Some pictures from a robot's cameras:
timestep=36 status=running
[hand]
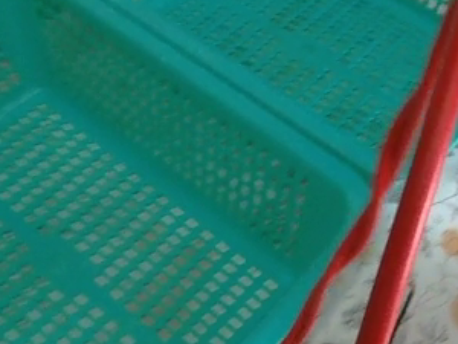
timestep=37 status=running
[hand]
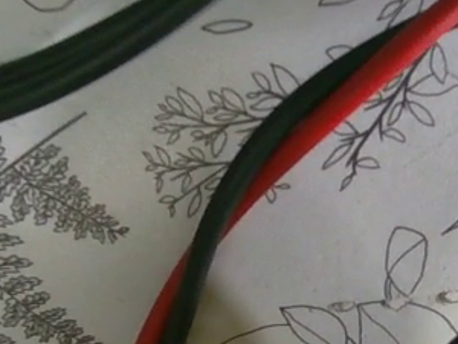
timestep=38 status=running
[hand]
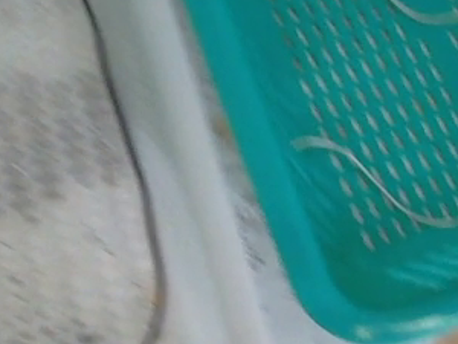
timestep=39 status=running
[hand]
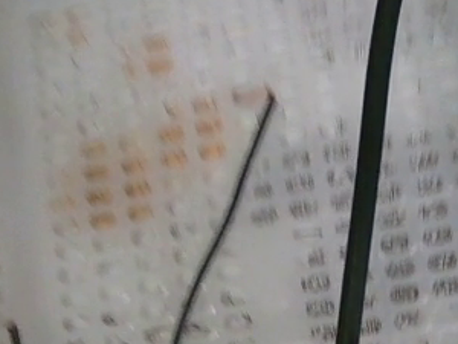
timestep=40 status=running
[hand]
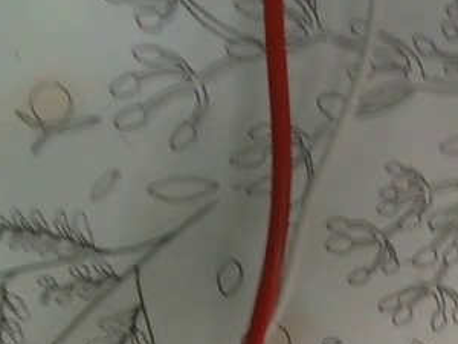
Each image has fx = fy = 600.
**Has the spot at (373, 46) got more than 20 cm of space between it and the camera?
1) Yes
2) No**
2)

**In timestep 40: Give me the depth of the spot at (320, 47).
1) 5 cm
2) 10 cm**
2)

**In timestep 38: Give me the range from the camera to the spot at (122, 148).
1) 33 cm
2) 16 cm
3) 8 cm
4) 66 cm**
1)

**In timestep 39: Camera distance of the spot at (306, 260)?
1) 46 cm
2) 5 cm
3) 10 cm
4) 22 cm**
4)

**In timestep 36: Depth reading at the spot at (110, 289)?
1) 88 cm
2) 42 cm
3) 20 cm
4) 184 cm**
2)

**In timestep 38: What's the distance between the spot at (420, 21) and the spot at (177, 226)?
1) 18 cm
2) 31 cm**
1)

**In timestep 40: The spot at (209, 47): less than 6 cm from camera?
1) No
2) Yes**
1)

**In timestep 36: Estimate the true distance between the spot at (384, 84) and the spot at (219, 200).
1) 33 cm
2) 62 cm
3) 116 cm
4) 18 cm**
4)

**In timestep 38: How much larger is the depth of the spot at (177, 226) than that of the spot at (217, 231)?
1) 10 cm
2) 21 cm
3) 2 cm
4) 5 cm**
1)

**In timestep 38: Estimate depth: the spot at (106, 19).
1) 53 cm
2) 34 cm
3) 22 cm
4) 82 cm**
2)

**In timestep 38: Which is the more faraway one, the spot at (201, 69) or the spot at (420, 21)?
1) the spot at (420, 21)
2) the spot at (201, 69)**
1)

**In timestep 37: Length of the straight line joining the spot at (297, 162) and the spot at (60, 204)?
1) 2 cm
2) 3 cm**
2)

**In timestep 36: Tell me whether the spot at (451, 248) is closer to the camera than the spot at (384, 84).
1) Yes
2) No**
1)

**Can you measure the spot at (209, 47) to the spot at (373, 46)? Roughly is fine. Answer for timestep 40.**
3 cm

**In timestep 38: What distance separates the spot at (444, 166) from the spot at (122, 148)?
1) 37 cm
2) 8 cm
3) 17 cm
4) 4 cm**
3)

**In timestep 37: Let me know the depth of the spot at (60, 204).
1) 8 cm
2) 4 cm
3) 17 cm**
1)

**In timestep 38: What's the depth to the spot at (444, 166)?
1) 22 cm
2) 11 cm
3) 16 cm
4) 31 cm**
4)

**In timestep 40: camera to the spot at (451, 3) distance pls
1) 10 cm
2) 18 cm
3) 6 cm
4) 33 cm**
1)

